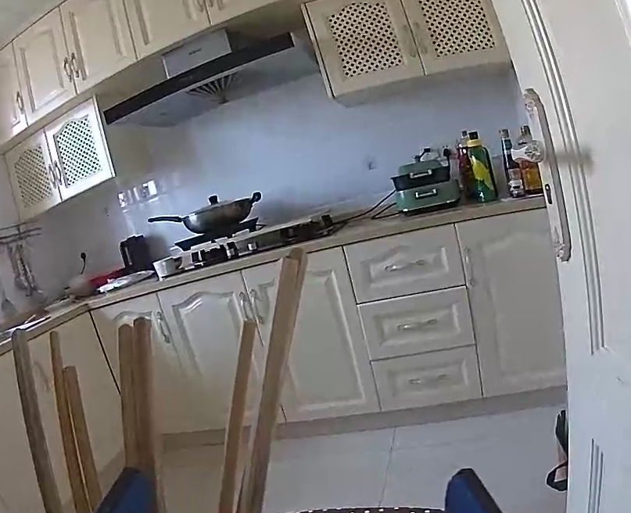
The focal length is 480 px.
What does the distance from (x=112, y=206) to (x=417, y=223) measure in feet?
5.43

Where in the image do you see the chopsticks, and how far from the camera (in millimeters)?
(267, 410), 140 millimeters

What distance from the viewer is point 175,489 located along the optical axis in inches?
66.35

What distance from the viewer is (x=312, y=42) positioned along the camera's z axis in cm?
182.2

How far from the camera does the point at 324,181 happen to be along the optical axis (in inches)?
85.33

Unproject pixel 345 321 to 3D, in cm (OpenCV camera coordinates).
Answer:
(10.7, 23.1, 173.8)

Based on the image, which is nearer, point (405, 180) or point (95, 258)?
point (405, 180)

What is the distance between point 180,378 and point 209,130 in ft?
3.81

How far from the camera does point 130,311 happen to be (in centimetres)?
195.0

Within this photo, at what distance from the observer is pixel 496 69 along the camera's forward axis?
1738 mm

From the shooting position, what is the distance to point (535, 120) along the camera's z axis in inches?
24.00

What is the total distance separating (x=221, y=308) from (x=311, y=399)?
1.638ft

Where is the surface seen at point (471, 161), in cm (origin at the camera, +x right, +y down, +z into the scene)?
(57.0, -36.8, 172.1)

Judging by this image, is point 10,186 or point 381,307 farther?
point 10,186

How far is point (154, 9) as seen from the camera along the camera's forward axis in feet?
5.99

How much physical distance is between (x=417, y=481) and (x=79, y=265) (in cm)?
216.0

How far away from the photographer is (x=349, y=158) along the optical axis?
2.13 metres
